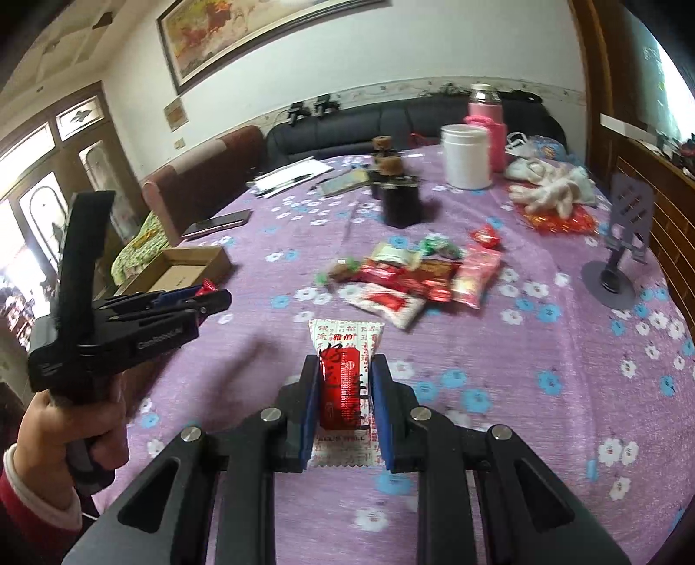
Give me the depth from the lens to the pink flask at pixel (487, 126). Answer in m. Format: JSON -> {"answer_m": 0.376}
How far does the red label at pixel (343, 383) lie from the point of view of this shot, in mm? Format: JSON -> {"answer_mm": 107}
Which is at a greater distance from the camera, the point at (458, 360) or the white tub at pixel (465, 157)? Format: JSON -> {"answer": "white tub at pixel (465, 157)"}
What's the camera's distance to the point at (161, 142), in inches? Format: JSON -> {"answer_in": 79.2}
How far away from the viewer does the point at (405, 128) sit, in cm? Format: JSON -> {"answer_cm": 122.3}
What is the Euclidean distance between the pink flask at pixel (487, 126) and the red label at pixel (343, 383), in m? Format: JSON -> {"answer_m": 0.512}
